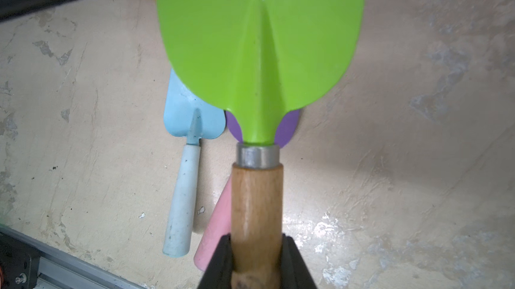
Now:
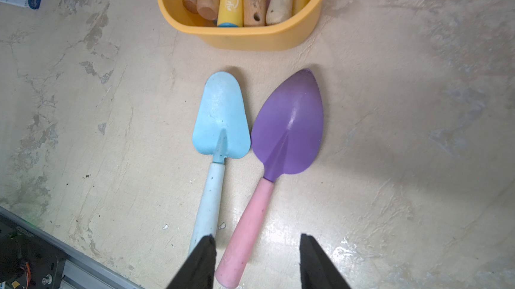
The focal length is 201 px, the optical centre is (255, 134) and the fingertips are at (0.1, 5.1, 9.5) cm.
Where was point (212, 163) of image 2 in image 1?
[185, 145]
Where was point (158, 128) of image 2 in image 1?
[126, 112]
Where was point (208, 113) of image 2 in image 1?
[179, 92]
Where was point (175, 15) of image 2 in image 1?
out of view
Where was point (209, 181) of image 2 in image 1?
[183, 164]
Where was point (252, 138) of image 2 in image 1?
[227, 116]
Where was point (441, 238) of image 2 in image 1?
[421, 206]
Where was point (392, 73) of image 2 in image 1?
[371, 38]
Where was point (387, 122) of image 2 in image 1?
[367, 91]
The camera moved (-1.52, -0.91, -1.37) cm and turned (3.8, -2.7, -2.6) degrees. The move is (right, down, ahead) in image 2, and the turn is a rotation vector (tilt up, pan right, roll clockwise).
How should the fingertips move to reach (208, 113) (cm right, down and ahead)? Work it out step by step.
Same point in image 1: (179, 92)
Lens distortion: small
Corrected for the turn = (179, 92) rotated by (-3.8, 2.7, 2.6) degrees = (192, 103)
Disparity in x = 192 - 208 = -16 px
Pixels from centre = 192 - 255 = -63 px
Depth = (focal length * move right - pixels from centre * move ahead) / disparity = (201 * (-1.52) - (-63) * (-1.37)) / (-16) = (-305.52 - 86.31) / (-16) = -391.83 / (-16) = 24.5 cm
Right of the camera: about -5.8 cm
Down from the camera: about -2.4 cm
From the fingertips = (right, down, depth) - fingertips = (-5.8, -2.4, 24.5) - (0.1, 5.1, 9.5) = (-5.9, -7.5, 15.0) cm
Between the fingers? no
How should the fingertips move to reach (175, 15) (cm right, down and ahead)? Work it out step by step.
Same point in image 1: out of view, so can't triangulate
Depth: about 20.3 cm
Right of the camera: about -8.1 cm
Down from the camera: about -11.2 cm
From the fingertips = (right, down, depth) - fingertips = (-8.1, -11.2, 20.3) - (0.1, 5.1, 9.5) = (-8.2, -16.3, 10.8) cm
Between the fingers? no
